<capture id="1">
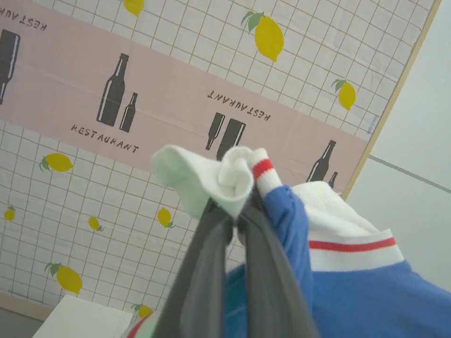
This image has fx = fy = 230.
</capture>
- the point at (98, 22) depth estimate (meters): 0.550
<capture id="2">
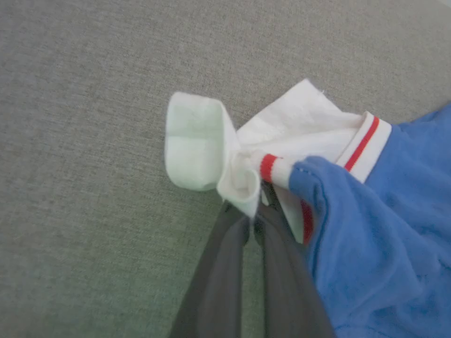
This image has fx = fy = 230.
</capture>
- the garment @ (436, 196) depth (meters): 0.138
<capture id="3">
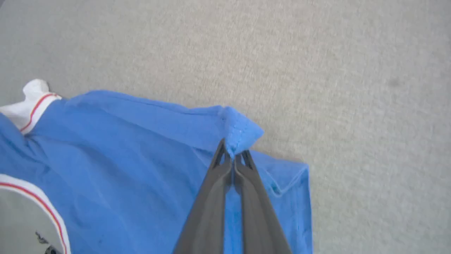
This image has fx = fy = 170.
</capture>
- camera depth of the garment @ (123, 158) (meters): 0.185
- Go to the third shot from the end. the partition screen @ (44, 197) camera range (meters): 0.661
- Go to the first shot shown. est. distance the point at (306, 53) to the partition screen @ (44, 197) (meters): 0.838
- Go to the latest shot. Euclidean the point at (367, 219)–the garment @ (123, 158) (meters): 0.236
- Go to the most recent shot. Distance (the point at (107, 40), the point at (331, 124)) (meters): 0.295
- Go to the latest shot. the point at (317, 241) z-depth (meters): 0.148
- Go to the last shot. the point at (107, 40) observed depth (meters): 0.235
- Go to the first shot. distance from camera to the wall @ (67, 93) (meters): 0.579
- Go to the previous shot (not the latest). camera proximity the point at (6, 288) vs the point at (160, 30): point at (6, 288)
